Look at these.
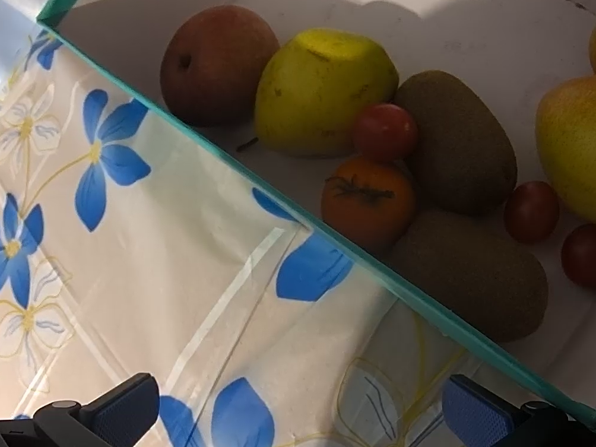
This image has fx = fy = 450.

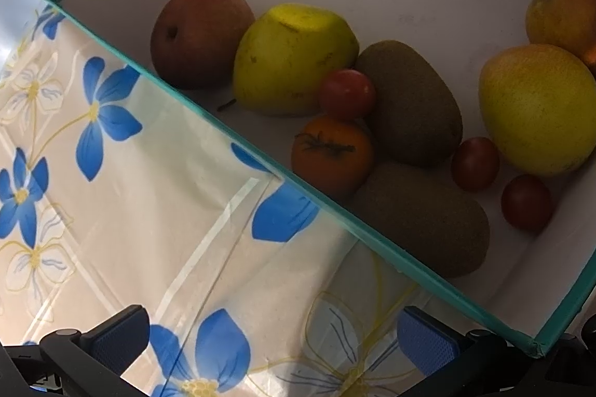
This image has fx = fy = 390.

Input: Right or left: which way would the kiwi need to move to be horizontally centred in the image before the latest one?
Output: left
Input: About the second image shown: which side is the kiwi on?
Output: right
